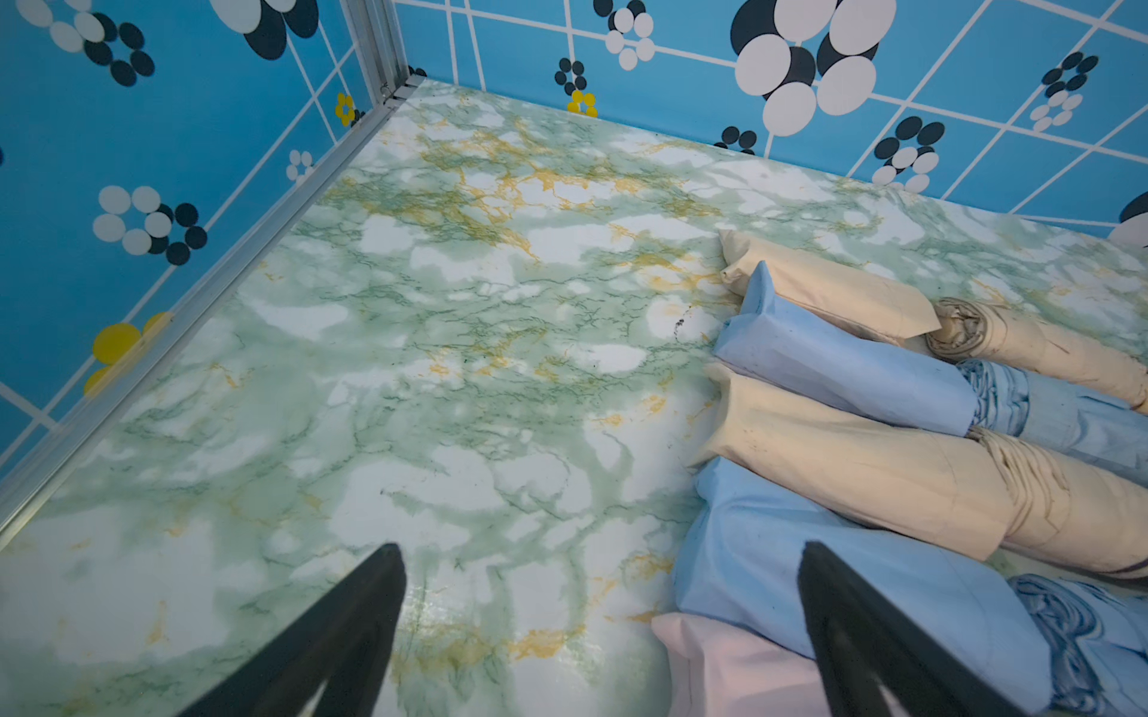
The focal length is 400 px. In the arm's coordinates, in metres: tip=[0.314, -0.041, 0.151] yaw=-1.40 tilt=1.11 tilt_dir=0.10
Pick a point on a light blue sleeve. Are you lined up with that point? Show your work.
Light blue sleeve: pixel (756, 560)
Spot straight below the gripper: (553, 615)
Error right in the image ≈ 0.096 m
Error up in the image ≈ 0.019 m
Image right, in the arm's axes = (cos(yaw), sin(yaw)) = (cos(-1.40), sin(-1.40)) = (0.170, -0.985)
Image up, in the arm's axes = (-sin(yaw), cos(yaw)) = (0.985, 0.170)
Move = error right × image right + error up × image up = 0.096 × (0.170, -0.985) + 0.019 × (0.985, 0.170) = (0.035, -0.091) m
Target = tip + move = (0.314, -0.041) + (0.035, -0.091) = (0.349, -0.132) m
Distance to move = √(0.035² + (-0.091)²) = 0.097 m
Lined up (within 0.02 m)? 0.097 ≥ 0.02, so no
